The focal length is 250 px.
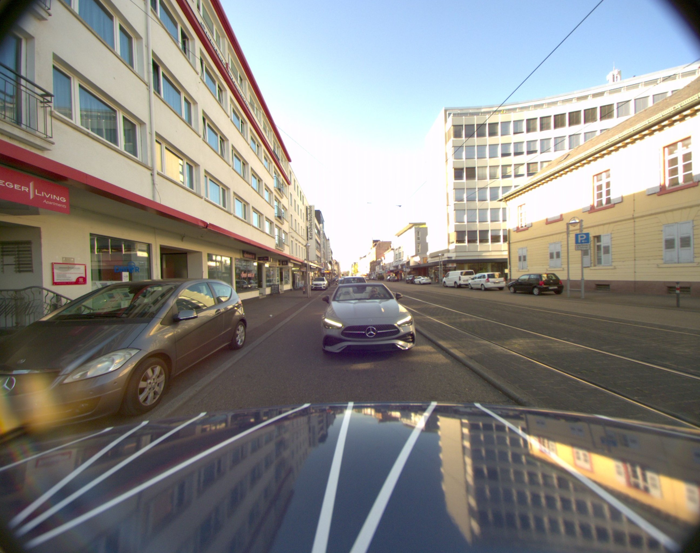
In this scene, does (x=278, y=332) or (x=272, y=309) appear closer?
(x=278, y=332)

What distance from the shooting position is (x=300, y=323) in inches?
361

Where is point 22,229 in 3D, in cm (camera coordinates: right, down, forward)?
(-661, -100, 494)

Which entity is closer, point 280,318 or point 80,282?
point 80,282

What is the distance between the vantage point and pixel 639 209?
1376 centimetres

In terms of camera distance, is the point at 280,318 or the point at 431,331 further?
the point at 280,318

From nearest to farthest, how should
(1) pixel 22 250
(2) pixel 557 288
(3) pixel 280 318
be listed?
(1) pixel 22 250, (3) pixel 280 318, (2) pixel 557 288

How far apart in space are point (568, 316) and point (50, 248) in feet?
48.1

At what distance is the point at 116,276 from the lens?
706 cm

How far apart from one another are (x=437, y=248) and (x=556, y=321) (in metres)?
37.5

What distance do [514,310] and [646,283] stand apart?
33.5 ft

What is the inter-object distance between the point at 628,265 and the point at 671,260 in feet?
6.29

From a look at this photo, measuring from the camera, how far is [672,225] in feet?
40.7

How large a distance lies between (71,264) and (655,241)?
2401cm

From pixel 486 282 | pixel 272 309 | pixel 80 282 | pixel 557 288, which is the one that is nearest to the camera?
pixel 80 282

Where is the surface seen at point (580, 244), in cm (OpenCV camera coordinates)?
(1249, -188, 1338)

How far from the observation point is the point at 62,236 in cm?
565

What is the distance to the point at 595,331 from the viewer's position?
6359mm

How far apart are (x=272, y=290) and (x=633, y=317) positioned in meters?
21.2

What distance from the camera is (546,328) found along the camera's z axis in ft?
22.1

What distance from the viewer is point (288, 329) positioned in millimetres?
8412

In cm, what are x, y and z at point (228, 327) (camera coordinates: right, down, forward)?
(-247, 96, 493)

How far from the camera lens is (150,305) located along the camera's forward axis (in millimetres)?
4496
